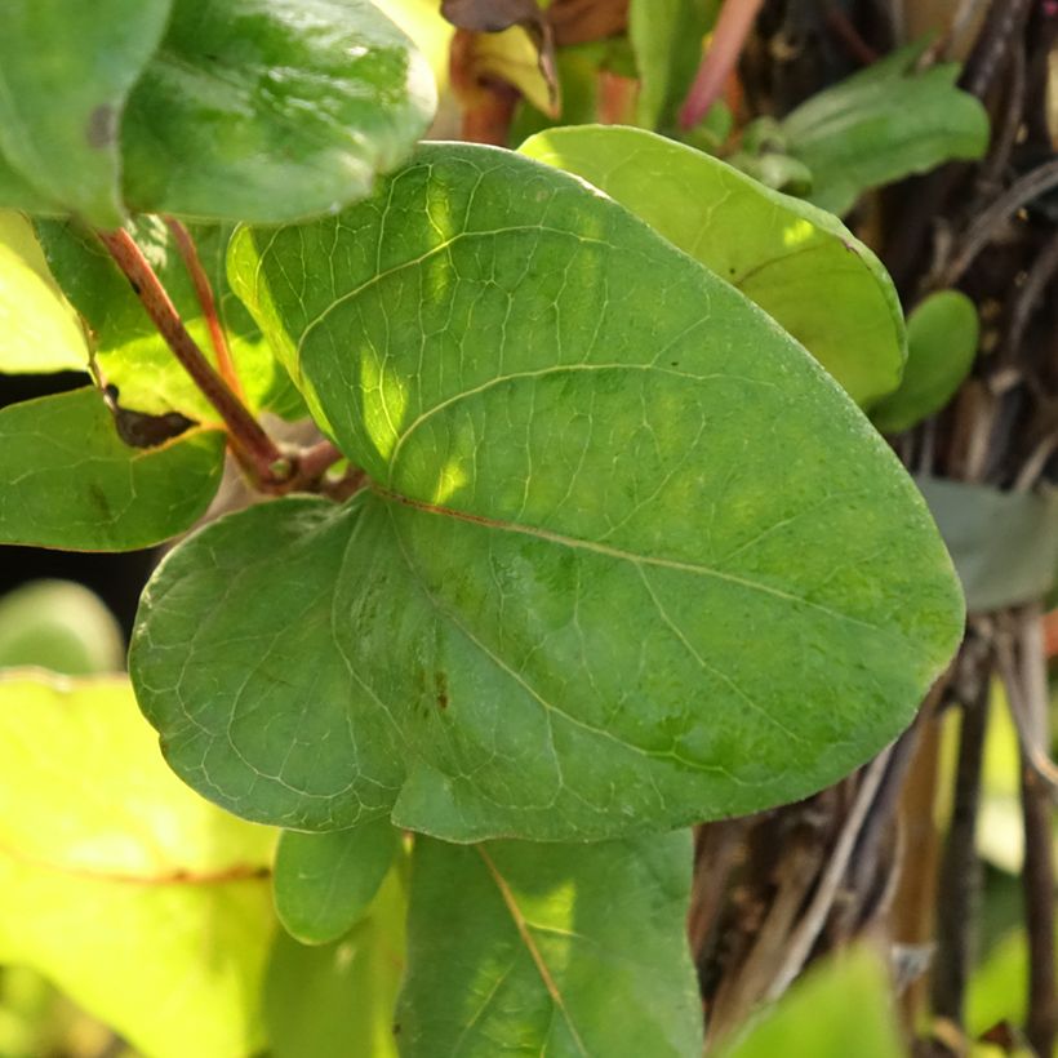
Depth of the brown twig located at x=196, y=363 from the viewer in inches?
around 6.5 inches
